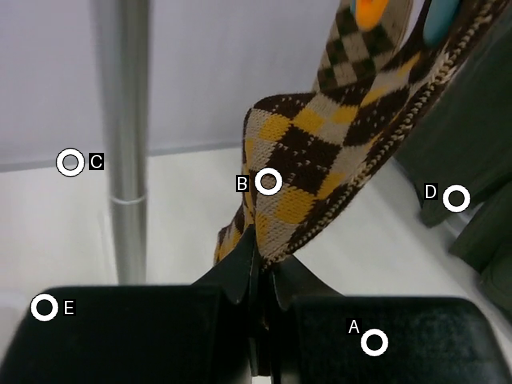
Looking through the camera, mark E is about 3cm away.
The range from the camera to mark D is 55cm.
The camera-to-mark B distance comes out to 11cm.
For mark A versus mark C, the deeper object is mark C.
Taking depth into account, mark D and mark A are 62cm apart.
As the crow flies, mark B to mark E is 8cm.
